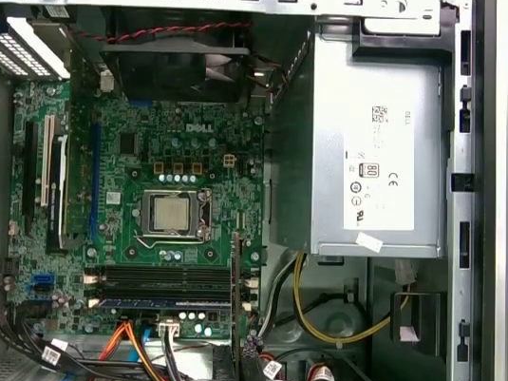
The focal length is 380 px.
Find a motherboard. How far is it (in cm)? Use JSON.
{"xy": [133, 195], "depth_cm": 36.2}
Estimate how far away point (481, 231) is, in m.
0.213
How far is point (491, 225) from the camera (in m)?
0.207
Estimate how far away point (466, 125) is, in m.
0.215
